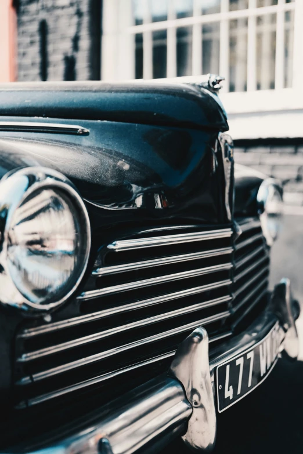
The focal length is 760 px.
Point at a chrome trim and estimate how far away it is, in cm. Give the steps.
Pixel: (109, 374)
Edge pixels: (19, 406), (231, 333)
Size in the image = √((231 - 19)² + (406 - 333)²) = 224 px
Real size ≈ 38.5 cm
Depth = focal length · real size / size in the image = 760 · 38.5 / 224 = 130.6 cm
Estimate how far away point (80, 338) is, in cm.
128.8
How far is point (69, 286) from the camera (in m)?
1.224
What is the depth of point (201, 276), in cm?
156.6
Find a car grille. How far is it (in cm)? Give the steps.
Pixel: (143, 310)
Edge pixels: (16, 385), (263, 240)
Size in the image = √((263 - 16)² + (385 - 240)²) = 286 px
Real size ≈ 53.2 cm
Depth = focal length · real size / size in the image = 760 · 53.2 / 286 = 141.4 cm
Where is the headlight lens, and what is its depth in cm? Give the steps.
Pixel: (44, 247)
Edge pixels: (40, 302), (47, 189)
Size in the image = √((47 - 40)² + (302 - 189)²) = 113 px
Real size ≈ 18.0 cm
Depth = focal length · real size / size in the image = 760 · 18.0 / 113 = 121.1 cm
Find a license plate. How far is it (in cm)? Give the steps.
Pixel: (246, 370)
Edge pixels: (217, 409), (280, 333)
Size in the image = √((280 - 217)² + (409 - 333)²) = 99 px
Real size ≈ 20.3 cm
Depth = focal length · real size / size in the image = 760 · 20.3 / 99 = 155.8 cm
